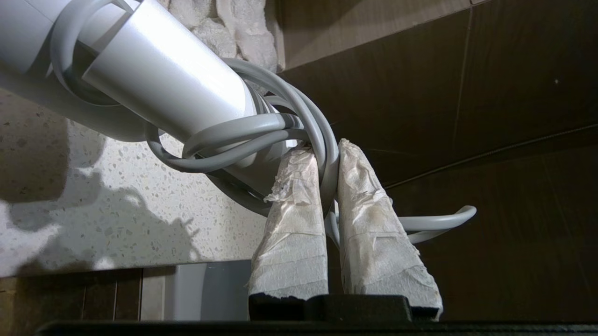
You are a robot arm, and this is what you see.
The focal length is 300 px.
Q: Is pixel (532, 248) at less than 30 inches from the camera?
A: no
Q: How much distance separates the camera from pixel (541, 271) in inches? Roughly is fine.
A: 36 inches
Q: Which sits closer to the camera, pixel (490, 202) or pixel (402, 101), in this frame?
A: pixel (402, 101)
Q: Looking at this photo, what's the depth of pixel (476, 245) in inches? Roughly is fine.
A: 39 inches
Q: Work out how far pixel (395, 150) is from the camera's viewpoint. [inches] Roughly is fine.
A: 33 inches
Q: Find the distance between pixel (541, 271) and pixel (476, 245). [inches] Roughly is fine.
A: 7 inches
